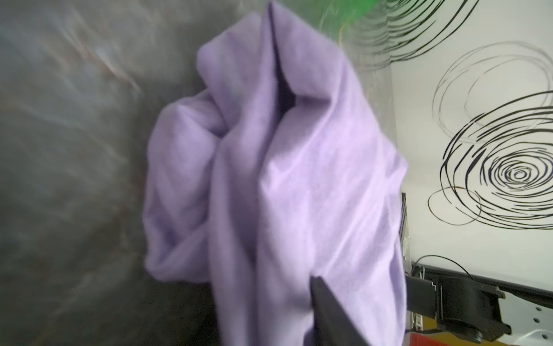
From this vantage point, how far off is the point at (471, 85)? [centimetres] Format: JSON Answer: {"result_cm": 45.2}
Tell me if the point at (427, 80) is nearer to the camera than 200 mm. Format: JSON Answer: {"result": false}
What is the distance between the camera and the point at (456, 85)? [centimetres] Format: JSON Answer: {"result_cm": 46.6}
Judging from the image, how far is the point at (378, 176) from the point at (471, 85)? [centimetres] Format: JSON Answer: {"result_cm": 55.9}
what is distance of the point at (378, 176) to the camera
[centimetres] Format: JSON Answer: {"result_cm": 10.5}
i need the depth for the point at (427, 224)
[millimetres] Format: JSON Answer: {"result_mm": 624}
